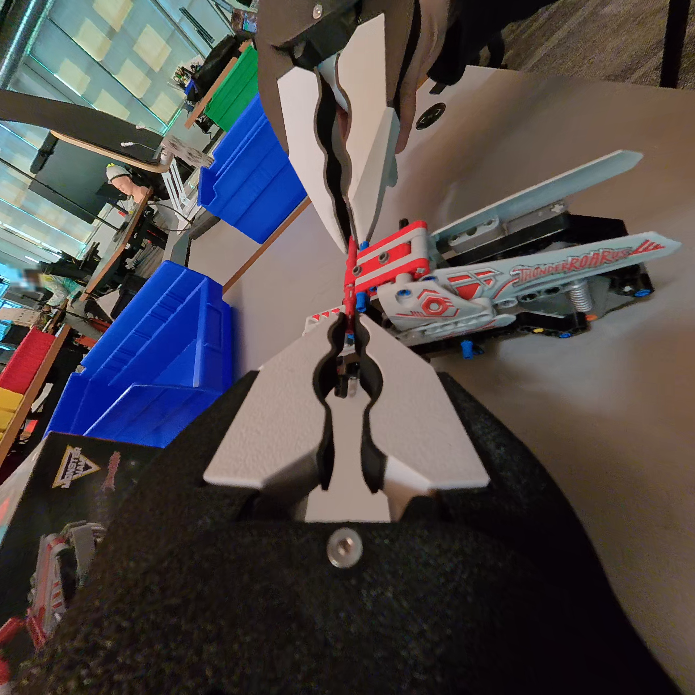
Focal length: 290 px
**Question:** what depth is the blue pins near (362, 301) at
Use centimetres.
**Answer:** 13.9

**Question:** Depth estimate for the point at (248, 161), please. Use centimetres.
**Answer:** 38.6

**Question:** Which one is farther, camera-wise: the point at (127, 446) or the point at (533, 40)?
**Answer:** point at (533, 40)

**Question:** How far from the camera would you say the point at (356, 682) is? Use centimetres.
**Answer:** 3.7

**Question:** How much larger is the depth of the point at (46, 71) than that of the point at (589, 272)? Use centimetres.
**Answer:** 486.3

